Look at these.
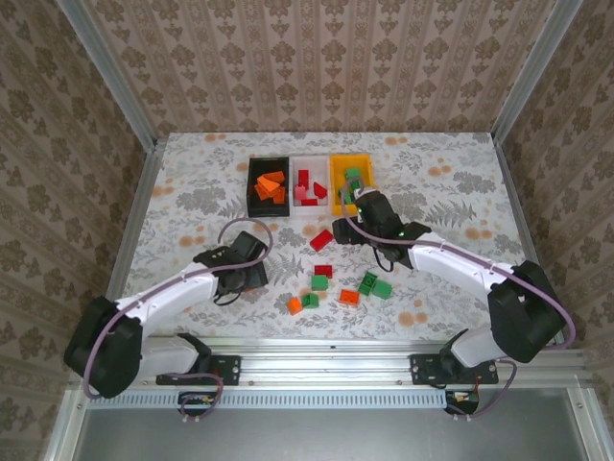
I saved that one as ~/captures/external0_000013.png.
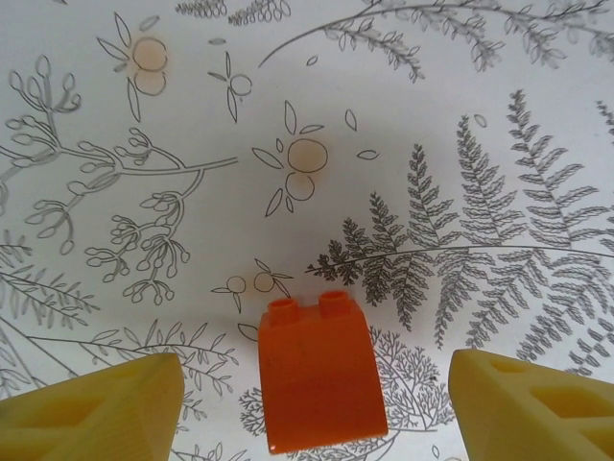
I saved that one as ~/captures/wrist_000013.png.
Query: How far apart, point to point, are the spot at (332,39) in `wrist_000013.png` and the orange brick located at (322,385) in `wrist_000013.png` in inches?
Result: About 4 in.
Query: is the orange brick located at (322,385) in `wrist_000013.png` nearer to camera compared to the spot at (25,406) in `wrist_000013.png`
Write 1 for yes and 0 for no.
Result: 0
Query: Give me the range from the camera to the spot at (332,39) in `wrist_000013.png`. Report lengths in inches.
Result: About 5 in.
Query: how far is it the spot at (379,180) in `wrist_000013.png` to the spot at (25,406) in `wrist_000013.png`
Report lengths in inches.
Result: About 4 in.
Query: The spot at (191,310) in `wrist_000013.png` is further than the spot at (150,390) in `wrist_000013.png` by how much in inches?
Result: About 2 in.
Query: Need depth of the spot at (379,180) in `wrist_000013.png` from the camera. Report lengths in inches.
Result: About 5 in.
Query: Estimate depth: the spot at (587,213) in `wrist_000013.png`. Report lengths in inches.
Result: About 5 in.
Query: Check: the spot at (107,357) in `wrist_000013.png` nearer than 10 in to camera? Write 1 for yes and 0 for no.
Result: 1
